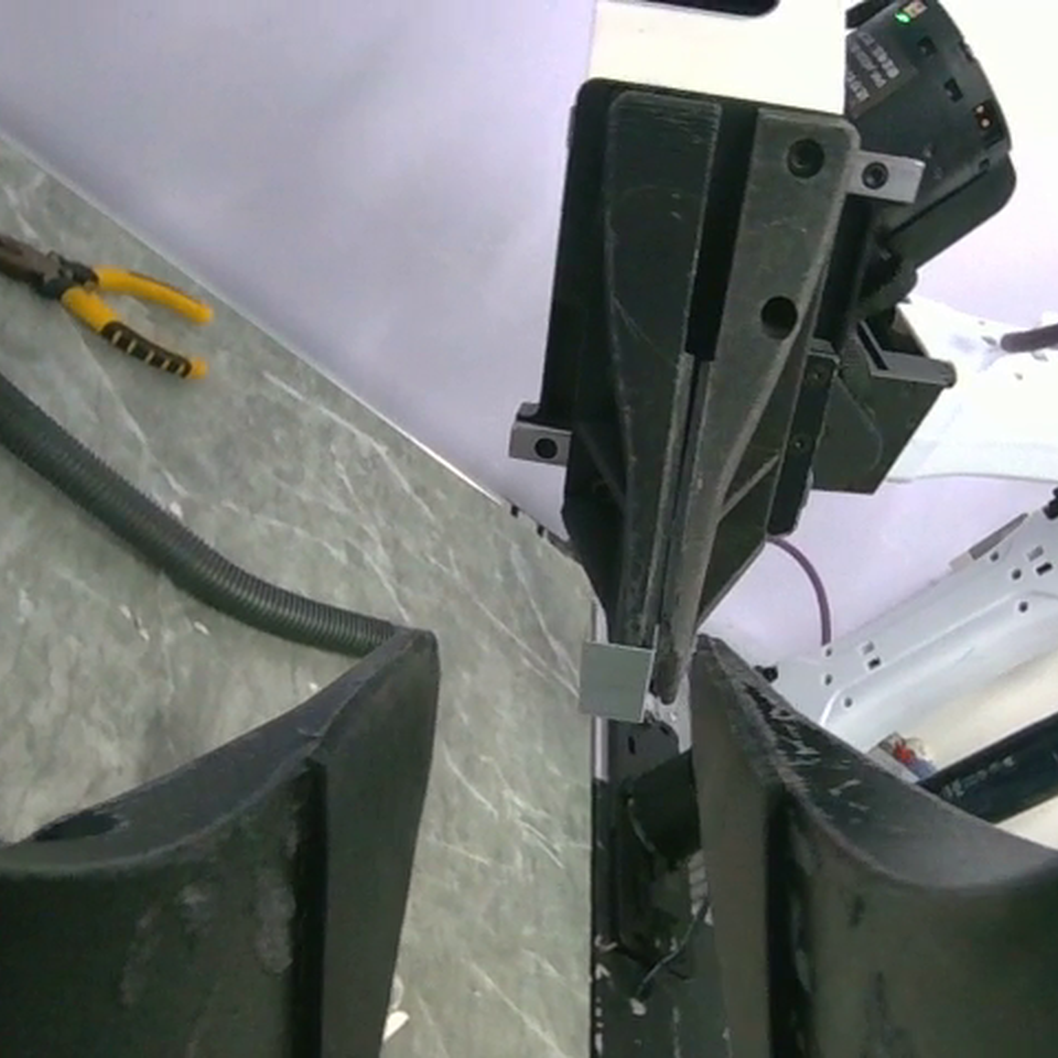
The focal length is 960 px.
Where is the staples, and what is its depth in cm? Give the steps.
Position in the image: (616, 682)
Edges: (609, 719), (619, 645)
Apparent size = sqrt((619 - 609)**2 + (719 - 645)**2) = 75 px
Actual size ~ 1.4 cm
Depth = focal length * actual size / apparent size = 960 * 1.4 / 75 = 17.9 cm
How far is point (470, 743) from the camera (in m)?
0.585
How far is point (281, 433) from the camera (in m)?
0.621
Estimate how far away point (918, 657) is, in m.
0.536
